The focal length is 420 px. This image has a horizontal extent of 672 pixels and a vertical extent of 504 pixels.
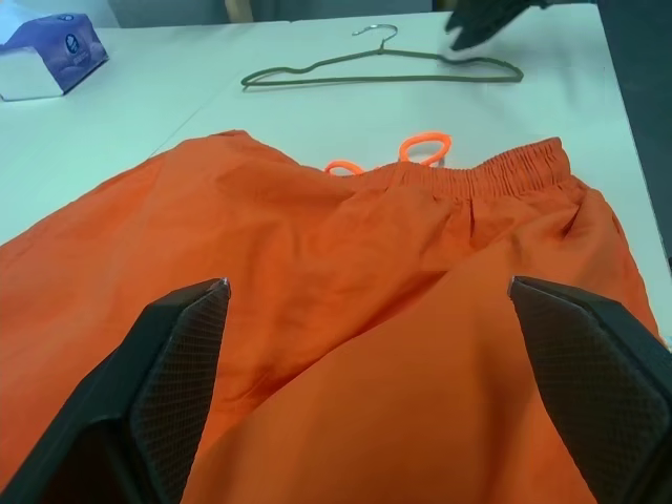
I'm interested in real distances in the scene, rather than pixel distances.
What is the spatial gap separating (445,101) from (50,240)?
0.314 m

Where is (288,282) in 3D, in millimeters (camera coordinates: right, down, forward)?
(-21, 12, 192)

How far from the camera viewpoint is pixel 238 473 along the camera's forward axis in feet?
0.435

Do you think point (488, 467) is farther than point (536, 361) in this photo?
Yes

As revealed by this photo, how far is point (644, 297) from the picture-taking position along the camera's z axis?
178mm

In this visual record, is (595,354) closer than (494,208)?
Yes

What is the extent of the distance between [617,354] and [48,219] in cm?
32.1

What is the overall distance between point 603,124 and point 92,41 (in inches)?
24.69

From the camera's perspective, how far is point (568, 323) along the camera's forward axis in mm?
78

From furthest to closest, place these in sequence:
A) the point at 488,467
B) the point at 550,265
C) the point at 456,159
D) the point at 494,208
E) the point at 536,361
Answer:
the point at 456,159
the point at 494,208
the point at 550,265
the point at 488,467
the point at 536,361

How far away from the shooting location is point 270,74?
0.457 metres

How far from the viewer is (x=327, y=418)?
0.140m

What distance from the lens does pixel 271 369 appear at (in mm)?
168

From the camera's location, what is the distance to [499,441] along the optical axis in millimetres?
131

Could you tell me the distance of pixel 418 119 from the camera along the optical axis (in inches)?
13.44

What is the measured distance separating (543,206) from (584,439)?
170mm

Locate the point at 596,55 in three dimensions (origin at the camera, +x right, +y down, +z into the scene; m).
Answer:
(0.241, -0.185, 0.374)

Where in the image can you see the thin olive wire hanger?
(378,79)
